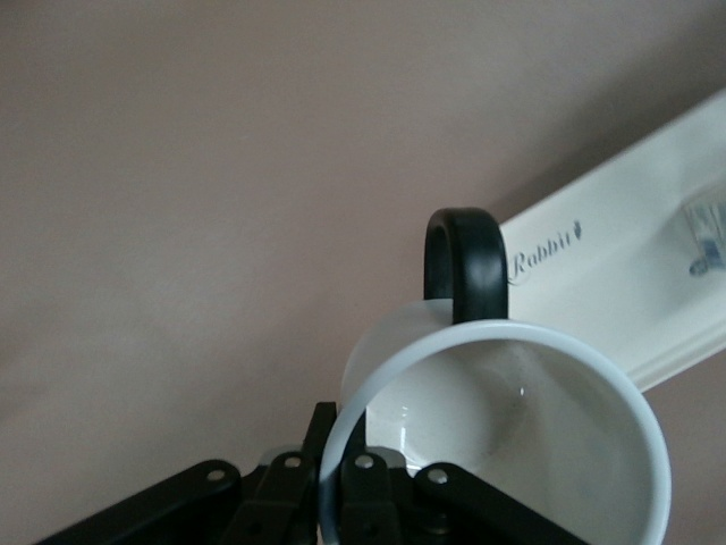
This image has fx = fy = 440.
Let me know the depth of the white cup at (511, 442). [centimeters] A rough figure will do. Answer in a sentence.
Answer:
The white cup at (511, 442) appears at a camera distance of 20 centimeters.
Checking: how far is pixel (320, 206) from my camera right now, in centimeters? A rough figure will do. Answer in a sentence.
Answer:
From the viewpoint of this photo, pixel (320, 206) is 42 centimeters away.
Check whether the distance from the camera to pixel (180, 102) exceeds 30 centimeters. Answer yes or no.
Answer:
Yes.
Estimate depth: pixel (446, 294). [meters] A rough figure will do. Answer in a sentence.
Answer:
Measured from the camera, pixel (446, 294) is 0.19 meters away.
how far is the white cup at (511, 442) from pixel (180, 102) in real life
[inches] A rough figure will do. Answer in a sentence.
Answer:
Pixel (180, 102) and the white cup at (511, 442) are 15 inches apart.
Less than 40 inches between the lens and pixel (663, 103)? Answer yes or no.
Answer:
Yes.
